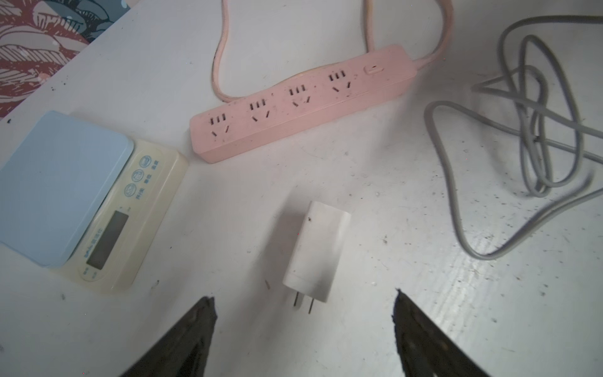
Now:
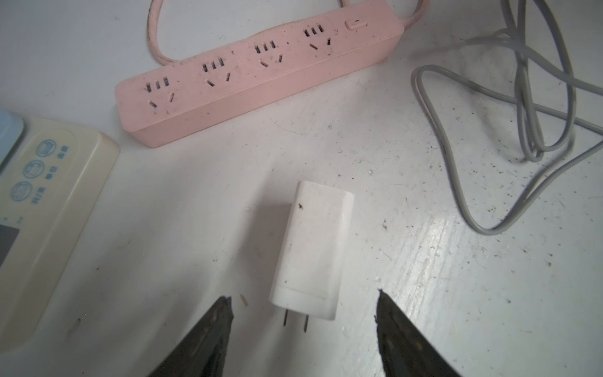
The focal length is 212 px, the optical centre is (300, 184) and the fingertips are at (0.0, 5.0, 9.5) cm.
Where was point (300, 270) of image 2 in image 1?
[304, 264]
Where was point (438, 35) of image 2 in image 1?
[456, 71]
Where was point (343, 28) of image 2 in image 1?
[362, 73]
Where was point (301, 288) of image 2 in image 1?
[304, 277]
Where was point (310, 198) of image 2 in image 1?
[317, 214]
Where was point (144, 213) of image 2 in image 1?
[203, 211]
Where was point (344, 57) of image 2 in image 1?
[361, 97]
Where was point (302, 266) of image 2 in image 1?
[306, 262]
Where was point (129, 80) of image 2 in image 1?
[199, 115]
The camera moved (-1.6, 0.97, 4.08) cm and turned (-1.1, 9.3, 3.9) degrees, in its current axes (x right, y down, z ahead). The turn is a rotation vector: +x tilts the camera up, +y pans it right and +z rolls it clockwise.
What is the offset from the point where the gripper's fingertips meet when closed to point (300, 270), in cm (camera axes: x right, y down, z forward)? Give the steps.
Match in image 1: (304, 264)
Lens distortion: small
With the camera's turn undone = (304, 264) rotated by (1.1, -9.3, -3.9) degrees = (275, 261)
Disparity in x = 275 - 300 = -25 px
Pixels from centre = 275 - 300 = -25 px
Depth = (focal length * move right - pixels from centre * move ahead) / disparity = (212 * (-1.6) - (-25) * 4.08) / (-25) = (-339.2 - (-102)) / (-25) = -237.2 / (-25) = 9.5 cm
Right of the camera ~ 0.0 cm
Down from the camera ~ 3.6 cm
Offset = (right, down, depth) - fingertips = (0.0, 3.6, 9.5) - (0.0, 5.0, 9.5) = (0.0, -1.4, 0.0) cm
Between the fingers? maybe
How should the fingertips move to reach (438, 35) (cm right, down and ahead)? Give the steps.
Match in image 1: (456, 71)
Lens distortion: small
With the camera's turn undone = (456, 71) rotated by (1.1, -9.3, -3.9) degrees = (402, 68)
Disparity in x = 402 - 438 = -36 px
Pixels from centre = 402 - 300 = 102 px
Depth = (focal length * move right - pixels from centre * move ahead) / disparity = (212 * (-1.6) - 102 * 4.08) / (-36) = (-339.2 - 416.16) / (-36) = -755.36 / (-36) = 21.0 cm
Right of the camera ~ 13.8 cm
Down from the camera ~ -13.8 cm
Offset = (right, down, depth) - fingertips = (13.8, -13.8, 21.0) - (0.0, 5.0, 9.5) = (13.8, -18.8, 11.5) cm
Between the fingers? no
